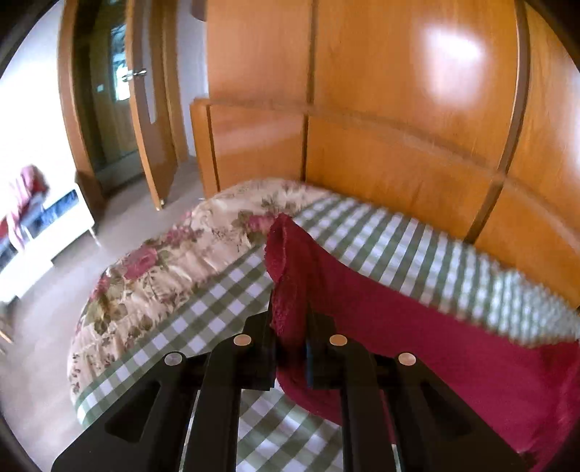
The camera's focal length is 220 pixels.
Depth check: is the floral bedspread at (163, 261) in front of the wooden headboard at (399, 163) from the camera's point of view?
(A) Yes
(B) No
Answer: (A) Yes
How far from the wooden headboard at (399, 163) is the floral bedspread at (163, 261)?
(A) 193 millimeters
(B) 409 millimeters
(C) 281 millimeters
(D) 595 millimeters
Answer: (B) 409 millimeters
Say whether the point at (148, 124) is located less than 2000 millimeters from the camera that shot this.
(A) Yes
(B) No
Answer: (A) Yes
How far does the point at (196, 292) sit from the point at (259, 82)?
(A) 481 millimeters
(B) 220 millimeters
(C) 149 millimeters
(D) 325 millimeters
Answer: (A) 481 millimeters
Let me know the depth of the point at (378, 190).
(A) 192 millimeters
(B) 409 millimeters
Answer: (B) 409 millimeters
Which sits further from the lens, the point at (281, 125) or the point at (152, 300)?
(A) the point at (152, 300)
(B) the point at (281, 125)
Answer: (B) the point at (281, 125)
